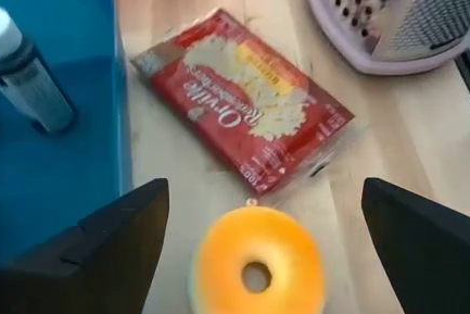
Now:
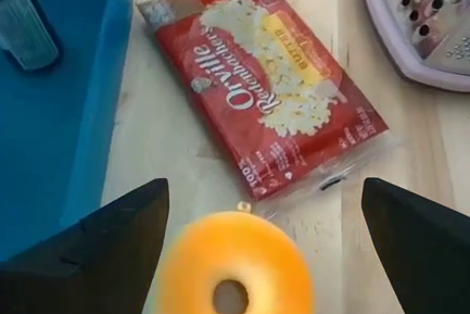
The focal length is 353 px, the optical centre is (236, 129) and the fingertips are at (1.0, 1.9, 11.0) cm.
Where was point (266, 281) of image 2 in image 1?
[284, 258]
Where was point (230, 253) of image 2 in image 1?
[250, 240]
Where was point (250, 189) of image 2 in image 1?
[253, 188]
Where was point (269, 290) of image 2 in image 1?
[287, 266]
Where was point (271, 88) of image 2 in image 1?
[253, 104]
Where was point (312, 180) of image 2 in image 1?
[302, 171]
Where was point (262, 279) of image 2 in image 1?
[280, 258]
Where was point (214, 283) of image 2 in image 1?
[241, 266]
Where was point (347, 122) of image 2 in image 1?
[320, 118]
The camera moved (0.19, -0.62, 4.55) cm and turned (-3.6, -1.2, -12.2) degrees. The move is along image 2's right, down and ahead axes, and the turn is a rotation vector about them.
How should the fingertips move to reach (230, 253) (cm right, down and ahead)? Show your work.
Same point in image 1: (250, 240)
Lens distortion: small
Corrected for the turn = (250, 240) rotated by (3.6, 1.2, 12.2) degrees = (236, 217)
Parallax in y = 217 - 253 = -36 px
Pixels from centre = 217 - 129 = 88 px
Depth = (focal length * move down - pixels from centre * move ahead) / parallax = (353 * (-0.62) - 88 * 4.55) / (-36) = (-218.86 - 400.4) / (-36) = -619.26 / (-36) = 17.2 cm
Right of the camera = (x - centre x) * depth / focal length = (230 - 236) * 17.2 / 353 = -0.3 cm
Down from the camera = (y - centre y) * depth / focal length = (253 - 129) * 17.2 / 353 = 6.0 cm
Offset = (right, down, depth) - fingertips = (-0.3, 6.0, 17.2) - (1.0, 1.9, 11.0) = (-1.3, 4.1, 6.2) cm
Between the fingers? no
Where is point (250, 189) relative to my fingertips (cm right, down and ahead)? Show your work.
Same point in image 1: (253, 188)
Lens distortion: small
Corrected for the turn = (253, 188) rotated by (3.6, 1.2, 12.2) degrees = (250, 169)
Parallax in y = 169 - 189 = -20 px
Pixels from centre = 169 - 129 = 40 px
Depth = (focal length * move down - pixels from centre * move ahead) / parallax = (353 * (-0.62) - 40 * 4.55) / (-20) = (-218.86 - 182) / (-20) = -400.86 / (-20) = 20.0 cm
Right of the camera = (x - centre x) * depth / focal length = (250 - 236) * 20.0 / 353 = 0.8 cm
Down from the camera = (y - centre y) * depth / focal length = (189 - 129) * 20.0 / 353 = 3.4 cm
Offset = (right, down, depth) - fingertips = (0.8, 3.4, 20.0) - (1.0, 1.9, 11.0) = (-0.2, 1.5, 9.0) cm
Between the fingers? no
